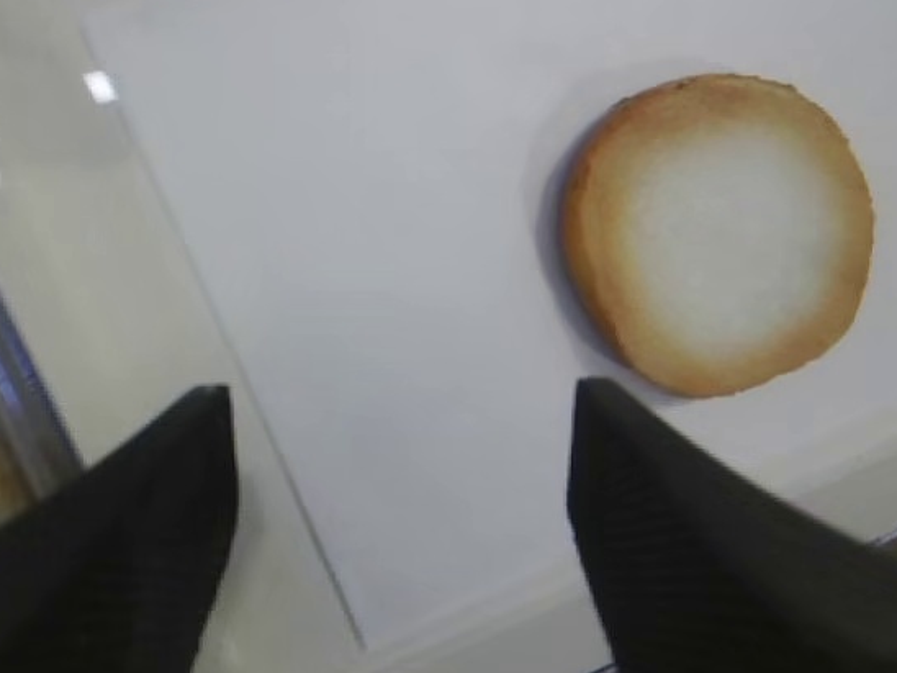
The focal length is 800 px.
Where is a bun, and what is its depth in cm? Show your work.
Pixel: (719, 216)
Edges: (659, 87), (780, 374)
Size in pixels = √((780 − 659)² + (374 − 87)²) = 311 px
True size ≈ 9.8 cm
Distance from the camera = focal length × true size ÷ size in pixels = 800 × 9.8 ÷ 311 = 25.2 cm
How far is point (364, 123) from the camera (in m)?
0.232
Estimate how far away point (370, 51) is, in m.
0.230
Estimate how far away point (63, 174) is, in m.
0.219
